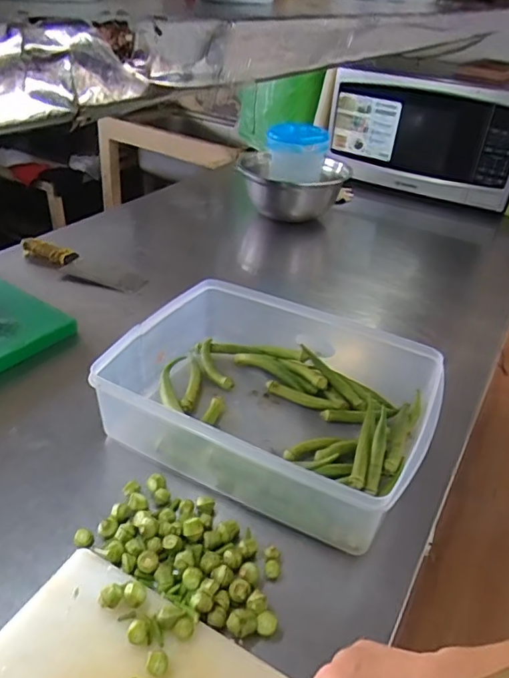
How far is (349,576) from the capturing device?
52.3cm

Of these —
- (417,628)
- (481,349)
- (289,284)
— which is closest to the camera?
(481,349)

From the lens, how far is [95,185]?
223.9 centimetres

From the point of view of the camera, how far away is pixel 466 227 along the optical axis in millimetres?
1468

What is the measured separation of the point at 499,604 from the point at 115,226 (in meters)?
1.60

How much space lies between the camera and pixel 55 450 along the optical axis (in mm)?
642

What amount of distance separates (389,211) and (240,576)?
1.31m

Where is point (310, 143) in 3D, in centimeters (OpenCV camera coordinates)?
(12.6, -44.3, 116.7)

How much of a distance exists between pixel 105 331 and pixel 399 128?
1.09 m

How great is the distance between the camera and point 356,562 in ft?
1.74

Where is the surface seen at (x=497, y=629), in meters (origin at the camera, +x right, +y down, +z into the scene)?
(0.737, 0.883, 1.568)

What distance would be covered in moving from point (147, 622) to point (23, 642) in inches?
4.01

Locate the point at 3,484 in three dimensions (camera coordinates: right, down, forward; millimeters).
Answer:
(-289, 168, 593)

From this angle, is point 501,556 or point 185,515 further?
point 501,556

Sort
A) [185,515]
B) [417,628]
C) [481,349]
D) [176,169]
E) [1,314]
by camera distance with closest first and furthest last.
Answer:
[185,515]
[1,314]
[481,349]
[417,628]
[176,169]

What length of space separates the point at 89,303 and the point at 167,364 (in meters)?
0.26

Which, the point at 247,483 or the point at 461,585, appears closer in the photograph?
the point at 247,483

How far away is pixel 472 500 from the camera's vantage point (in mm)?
1775

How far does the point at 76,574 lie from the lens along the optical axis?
485 mm

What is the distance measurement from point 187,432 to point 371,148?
126.9 centimetres

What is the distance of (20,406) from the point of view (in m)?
0.69

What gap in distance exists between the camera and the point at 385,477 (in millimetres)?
603

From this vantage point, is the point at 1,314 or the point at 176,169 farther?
the point at 176,169
